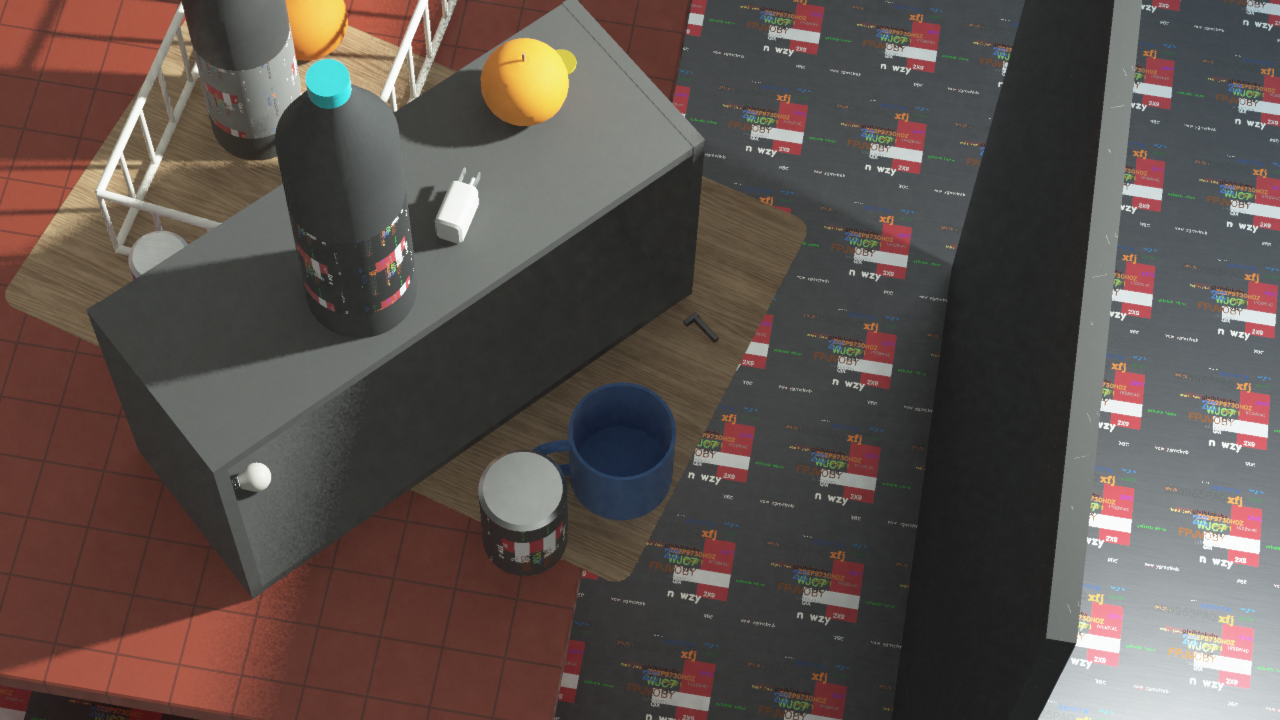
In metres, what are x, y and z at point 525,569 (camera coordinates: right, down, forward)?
(-0.098, 0.179, 2.229)

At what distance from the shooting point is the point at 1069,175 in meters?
2.034

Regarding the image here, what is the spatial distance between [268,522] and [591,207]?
415 millimetres

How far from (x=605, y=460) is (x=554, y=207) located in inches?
11.43

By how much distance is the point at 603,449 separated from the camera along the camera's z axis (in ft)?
7.536

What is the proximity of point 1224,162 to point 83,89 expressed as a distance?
1659mm

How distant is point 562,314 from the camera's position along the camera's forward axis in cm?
234.6

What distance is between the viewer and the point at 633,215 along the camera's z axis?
234.3 cm

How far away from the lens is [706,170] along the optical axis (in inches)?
136.12

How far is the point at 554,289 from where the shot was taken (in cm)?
235.6

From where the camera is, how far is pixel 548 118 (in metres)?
2.107

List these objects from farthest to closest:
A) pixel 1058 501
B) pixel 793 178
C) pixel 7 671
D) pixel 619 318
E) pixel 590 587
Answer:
1. pixel 793 178
2. pixel 590 587
3. pixel 619 318
4. pixel 7 671
5. pixel 1058 501

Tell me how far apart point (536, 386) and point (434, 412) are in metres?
0.093

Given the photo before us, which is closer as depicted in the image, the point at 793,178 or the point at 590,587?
the point at 590,587

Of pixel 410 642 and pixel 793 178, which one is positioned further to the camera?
pixel 793 178

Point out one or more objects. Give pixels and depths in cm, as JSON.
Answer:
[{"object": "can", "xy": [524, 512], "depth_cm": 215.5}, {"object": "mug", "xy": [619, 451], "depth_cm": 229.6}]

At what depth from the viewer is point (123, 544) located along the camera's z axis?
2.253 metres

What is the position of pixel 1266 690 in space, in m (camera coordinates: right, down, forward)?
(0.758, 0.400, 3.157)
